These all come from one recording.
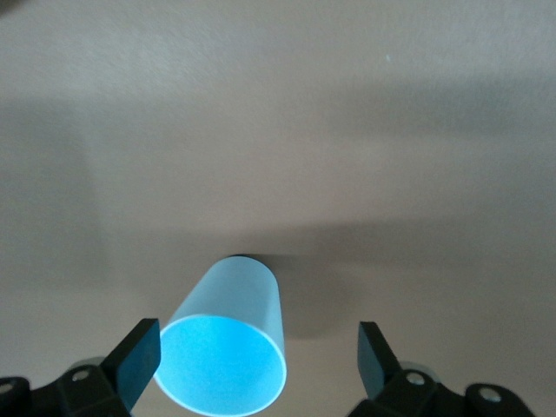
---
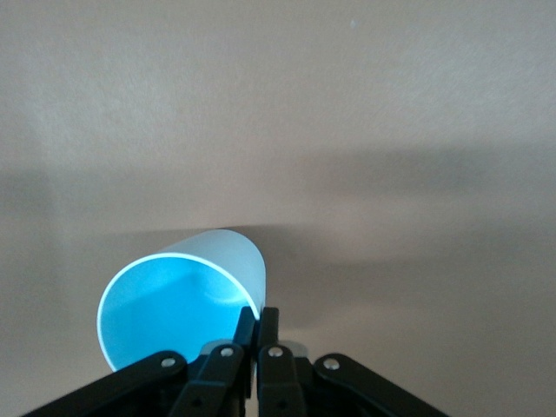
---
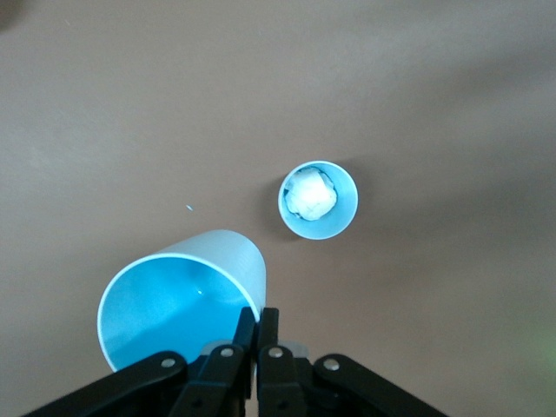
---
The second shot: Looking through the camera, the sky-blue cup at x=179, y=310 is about 214 millimetres away.
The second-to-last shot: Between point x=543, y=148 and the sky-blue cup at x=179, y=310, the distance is 256 millimetres.
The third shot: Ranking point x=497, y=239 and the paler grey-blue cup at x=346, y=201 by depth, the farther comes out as point x=497, y=239.
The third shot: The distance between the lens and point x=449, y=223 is 419 millimetres.
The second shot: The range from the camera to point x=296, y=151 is 217 millimetres.
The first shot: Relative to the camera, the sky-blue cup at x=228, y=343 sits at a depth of 241 millimetres.
